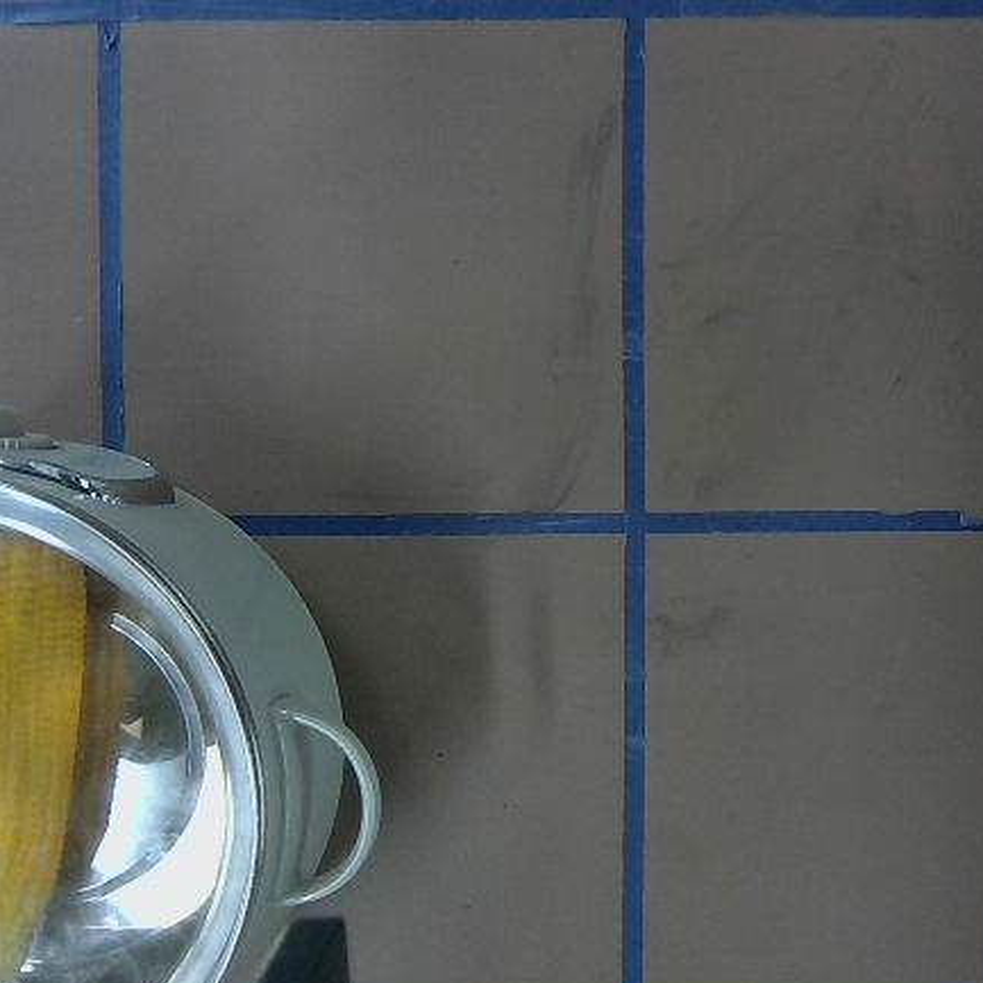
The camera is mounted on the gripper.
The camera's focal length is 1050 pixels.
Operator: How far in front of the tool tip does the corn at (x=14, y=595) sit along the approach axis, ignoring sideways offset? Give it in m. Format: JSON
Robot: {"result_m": 0.242}
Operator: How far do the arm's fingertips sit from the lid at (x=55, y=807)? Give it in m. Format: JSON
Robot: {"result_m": 0.337}
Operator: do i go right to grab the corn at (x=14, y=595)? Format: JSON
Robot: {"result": false}
